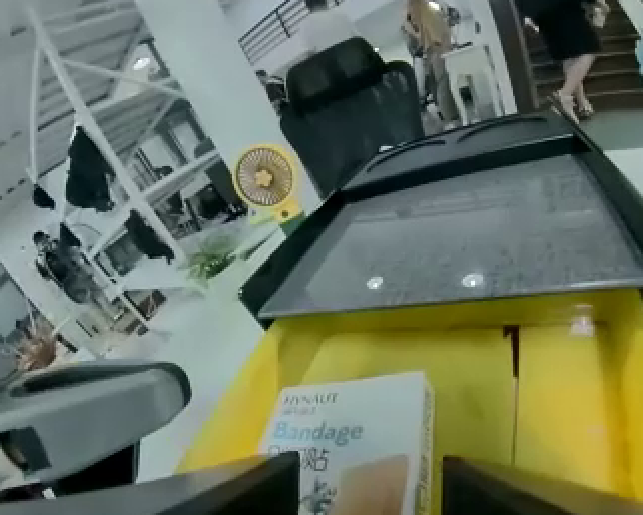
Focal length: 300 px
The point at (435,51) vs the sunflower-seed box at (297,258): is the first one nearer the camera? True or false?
I don't see a sunflower-seed box.
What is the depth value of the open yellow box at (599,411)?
3.3 inches.
